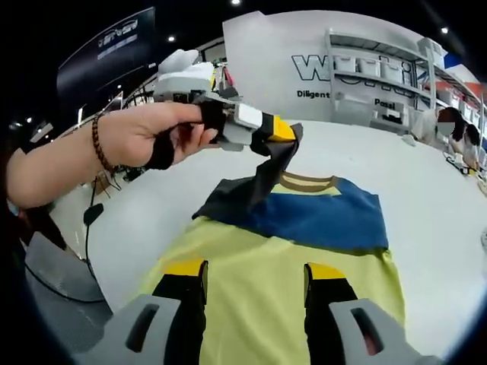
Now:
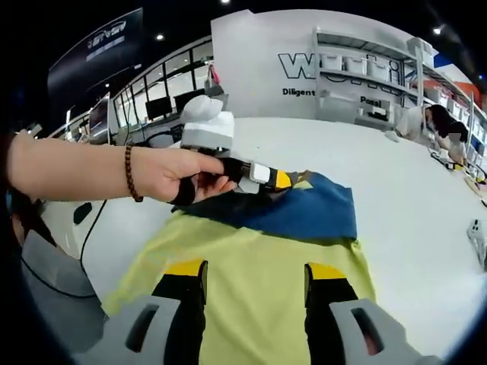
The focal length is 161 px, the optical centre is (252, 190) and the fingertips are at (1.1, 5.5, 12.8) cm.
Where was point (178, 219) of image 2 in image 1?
[201, 226]
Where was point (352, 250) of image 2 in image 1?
[384, 260]
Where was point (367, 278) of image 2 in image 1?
[397, 289]
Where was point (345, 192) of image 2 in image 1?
[373, 198]
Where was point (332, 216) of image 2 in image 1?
[364, 225]
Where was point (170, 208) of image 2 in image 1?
[191, 214]
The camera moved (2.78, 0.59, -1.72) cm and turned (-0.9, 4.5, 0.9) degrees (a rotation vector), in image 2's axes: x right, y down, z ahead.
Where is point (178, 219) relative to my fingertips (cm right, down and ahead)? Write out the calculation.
Same point in image 1: (201, 226)
Lens distortion: small
With the camera's turn undone = (201, 226) rotated by (0.9, -4.5, -0.9) degrees = (187, 225)
Parallax in x = 187 - 178 = 9 px, too small to triangulate
Depth ≈ 27.2 cm
Right of the camera ≈ -13.8 cm
Down from the camera ≈ 5.3 cm
From the fingertips = (right, down, depth) - fingertips = (-13.8, 5.3, 27.2) - (1.1, 5.5, 12.8) = (-14.9, -0.2, 14.4) cm
Between the fingers? no
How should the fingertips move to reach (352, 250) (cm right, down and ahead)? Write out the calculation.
Same point in image 1: (384, 260)
Lens distortion: too large to triangulate
Depth ≈ 17.9 cm
Right of the camera ≈ 13.7 cm
Down from the camera ≈ 8.2 cm
From the fingertips = (right, down, depth) - fingertips = (13.7, 8.2, 17.9) - (1.1, 5.5, 12.8) = (12.6, 2.7, 5.1) cm
Between the fingers? no
